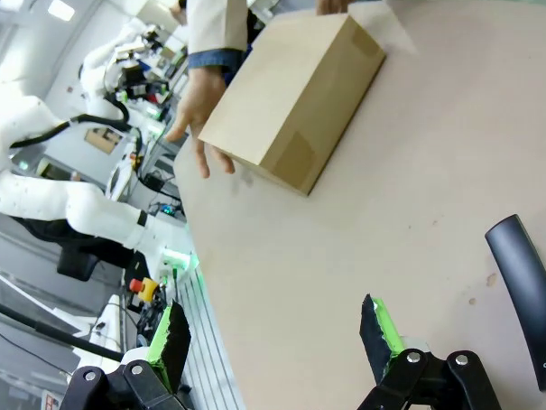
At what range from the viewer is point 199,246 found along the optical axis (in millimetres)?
621

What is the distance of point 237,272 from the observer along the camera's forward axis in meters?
0.49

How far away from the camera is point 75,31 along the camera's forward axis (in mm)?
4161

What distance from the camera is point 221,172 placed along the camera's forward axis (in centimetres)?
69.7

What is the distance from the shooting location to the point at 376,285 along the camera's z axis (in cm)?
29.5

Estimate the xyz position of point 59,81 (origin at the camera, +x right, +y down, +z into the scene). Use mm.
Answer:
(-3737, -2184, 4616)

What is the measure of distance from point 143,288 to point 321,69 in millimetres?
925

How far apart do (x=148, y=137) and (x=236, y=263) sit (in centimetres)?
201.8

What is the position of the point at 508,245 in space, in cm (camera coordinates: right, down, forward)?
(14.9, 2.5, 16.9)

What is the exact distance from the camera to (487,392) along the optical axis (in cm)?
7.1

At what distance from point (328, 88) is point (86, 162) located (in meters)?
5.97

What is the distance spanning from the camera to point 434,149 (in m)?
0.31

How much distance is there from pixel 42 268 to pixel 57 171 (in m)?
2.43

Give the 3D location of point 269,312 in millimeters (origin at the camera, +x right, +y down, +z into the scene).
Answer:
(-4, 132, 393)

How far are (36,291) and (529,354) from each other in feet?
12.94

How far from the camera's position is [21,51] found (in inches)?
104.16

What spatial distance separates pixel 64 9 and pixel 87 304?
3.80 meters

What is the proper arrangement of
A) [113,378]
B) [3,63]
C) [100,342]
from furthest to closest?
1. [3,63]
2. [100,342]
3. [113,378]

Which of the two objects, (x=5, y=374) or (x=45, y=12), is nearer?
(x=5, y=374)

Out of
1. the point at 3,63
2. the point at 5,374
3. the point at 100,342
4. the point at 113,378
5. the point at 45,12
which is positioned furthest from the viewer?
the point at 45,12

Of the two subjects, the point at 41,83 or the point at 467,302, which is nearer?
the point at 467,302

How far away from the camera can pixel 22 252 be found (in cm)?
312.1

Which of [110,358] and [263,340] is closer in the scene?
[263,340]
